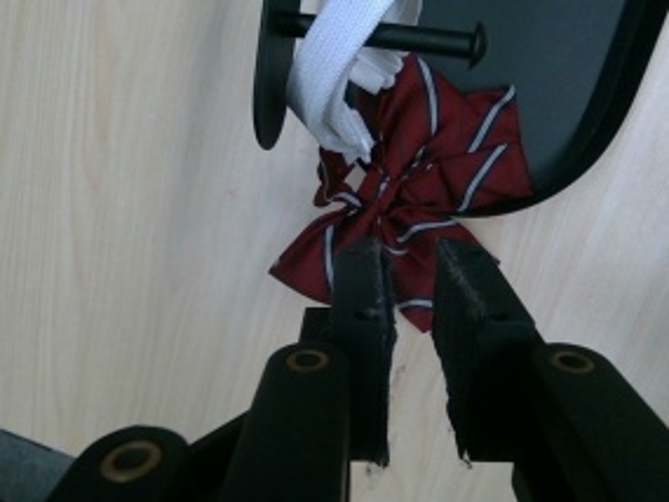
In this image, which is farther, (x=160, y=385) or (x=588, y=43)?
(x=160, y=385)

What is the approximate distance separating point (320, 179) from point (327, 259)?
6.6 centimetres

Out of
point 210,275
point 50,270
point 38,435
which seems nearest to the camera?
point 210,275

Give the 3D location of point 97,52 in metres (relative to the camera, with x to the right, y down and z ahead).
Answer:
(-0.141, -0.119, 0.312)

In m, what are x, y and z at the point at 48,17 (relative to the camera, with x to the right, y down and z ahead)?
(-0.171, -0.140, 0.313)

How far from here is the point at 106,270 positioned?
34.7 centimetres

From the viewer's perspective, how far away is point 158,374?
359mm

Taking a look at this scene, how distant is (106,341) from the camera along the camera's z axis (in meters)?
0.361

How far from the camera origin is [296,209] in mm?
310

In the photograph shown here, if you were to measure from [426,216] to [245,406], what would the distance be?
0.184m

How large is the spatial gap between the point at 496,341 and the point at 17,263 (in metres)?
0.374

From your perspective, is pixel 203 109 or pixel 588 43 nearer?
pixel 588 43

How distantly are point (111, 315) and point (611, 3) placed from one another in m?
0.354

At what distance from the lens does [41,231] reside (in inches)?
13.78

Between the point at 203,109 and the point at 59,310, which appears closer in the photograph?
the point at 203,109

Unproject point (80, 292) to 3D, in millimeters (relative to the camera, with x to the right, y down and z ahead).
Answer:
(-172, 28, 356)

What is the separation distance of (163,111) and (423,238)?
0.570 feet

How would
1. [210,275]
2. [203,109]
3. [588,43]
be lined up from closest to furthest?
[588,43], [203,109], [210,275]

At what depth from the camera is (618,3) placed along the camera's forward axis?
24.8 cm

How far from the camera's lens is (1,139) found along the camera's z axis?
33.9 centimetres

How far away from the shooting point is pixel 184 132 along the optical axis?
0.313m

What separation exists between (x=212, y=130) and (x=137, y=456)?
27.3 cm

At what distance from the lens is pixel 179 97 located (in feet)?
1.010
